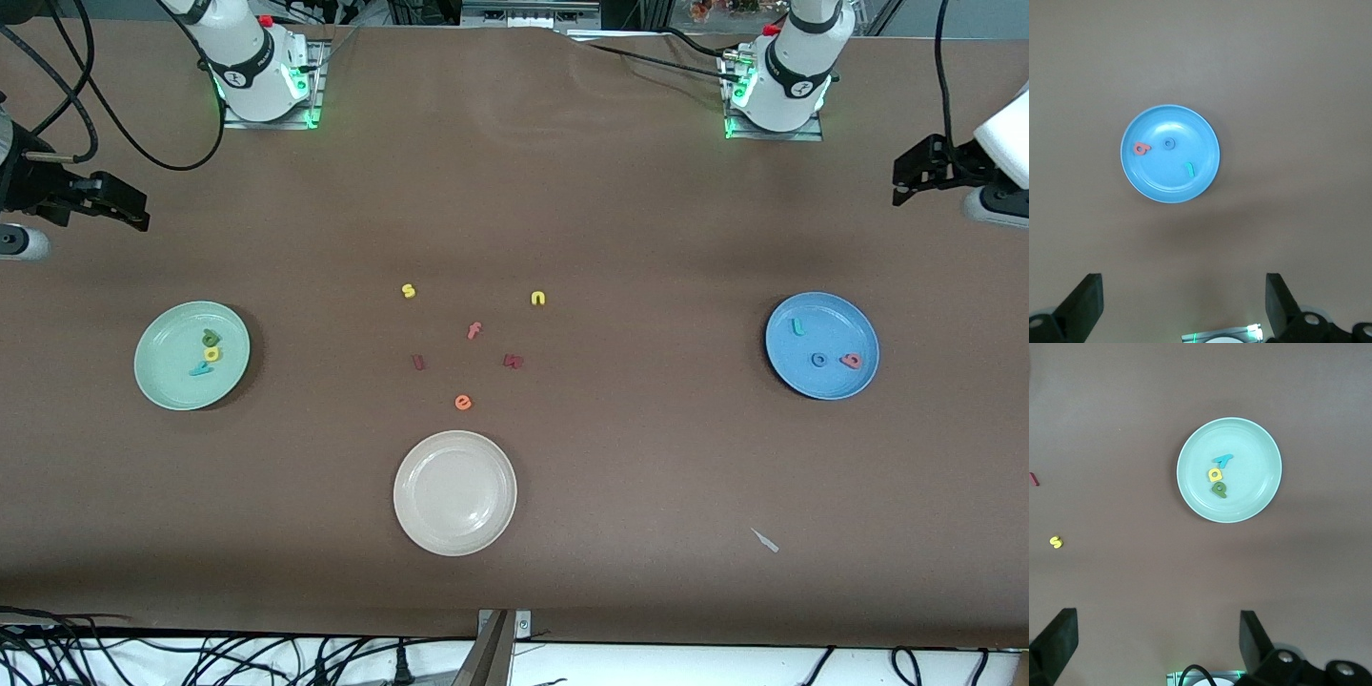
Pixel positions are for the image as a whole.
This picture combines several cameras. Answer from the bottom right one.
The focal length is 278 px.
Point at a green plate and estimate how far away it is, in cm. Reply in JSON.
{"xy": [1256, 496], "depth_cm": 54.9}
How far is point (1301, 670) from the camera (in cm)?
9.8
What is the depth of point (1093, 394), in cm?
51.1
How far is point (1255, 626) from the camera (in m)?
0.127
